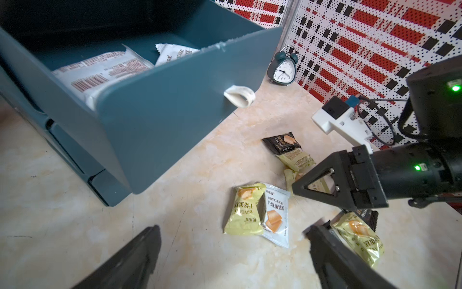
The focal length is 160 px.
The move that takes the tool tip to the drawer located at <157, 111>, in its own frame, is 1.4 in left, 2.6 in up and 0.5 in forward.
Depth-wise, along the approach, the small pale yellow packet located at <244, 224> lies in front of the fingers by 4.0 in.
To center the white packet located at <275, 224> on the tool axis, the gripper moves 2.7 in right and 5.5 in down.
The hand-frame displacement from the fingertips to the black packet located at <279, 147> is 4.0 in right, 3.1 in down and 9.8 in forward.
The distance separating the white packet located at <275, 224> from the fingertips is 7.6 in.
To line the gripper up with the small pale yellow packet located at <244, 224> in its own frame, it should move 0.6 in right and 4.8 in down.
